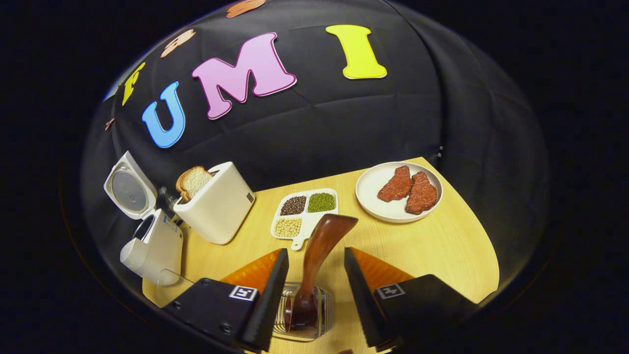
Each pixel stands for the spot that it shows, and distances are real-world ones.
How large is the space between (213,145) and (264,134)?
0.231m

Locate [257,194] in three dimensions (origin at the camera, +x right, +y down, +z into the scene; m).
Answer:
(-0.194, 0.057, 0.515)

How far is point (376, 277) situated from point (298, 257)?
0.215 meters

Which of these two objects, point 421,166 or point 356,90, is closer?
point 421,166

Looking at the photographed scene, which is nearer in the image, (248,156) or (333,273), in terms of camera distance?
(333,273)

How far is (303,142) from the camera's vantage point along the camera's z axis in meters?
0.532

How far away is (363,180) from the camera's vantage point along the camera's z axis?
38.0 centimetres

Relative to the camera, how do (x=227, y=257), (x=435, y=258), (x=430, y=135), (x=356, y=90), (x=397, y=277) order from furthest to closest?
(x=430, y=135) → (x=356, y=90) → (x=227, y=257) → (x=435, y=258) → (x=397, y=277)

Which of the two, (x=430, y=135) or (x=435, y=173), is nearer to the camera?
(x=435, y=173)

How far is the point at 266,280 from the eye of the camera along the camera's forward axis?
84 millimetres

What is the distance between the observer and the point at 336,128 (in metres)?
0.502

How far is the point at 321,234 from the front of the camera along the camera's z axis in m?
0.124

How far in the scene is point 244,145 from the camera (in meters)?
0.535

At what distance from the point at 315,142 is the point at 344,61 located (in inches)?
13.43

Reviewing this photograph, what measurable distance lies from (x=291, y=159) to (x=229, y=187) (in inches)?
10.31

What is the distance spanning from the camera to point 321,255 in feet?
0.416

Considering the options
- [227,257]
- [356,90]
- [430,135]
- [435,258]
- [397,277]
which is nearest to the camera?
[397,277]

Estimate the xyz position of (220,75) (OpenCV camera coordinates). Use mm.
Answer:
(-333, -421, 361)

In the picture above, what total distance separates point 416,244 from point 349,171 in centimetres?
42.6

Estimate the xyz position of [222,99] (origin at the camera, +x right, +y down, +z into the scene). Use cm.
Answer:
(-32.9, -32.6, 42.2)

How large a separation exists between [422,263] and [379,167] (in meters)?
0.287

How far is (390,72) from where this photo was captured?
0.366 meters

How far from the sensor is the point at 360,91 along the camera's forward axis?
0.423 metres
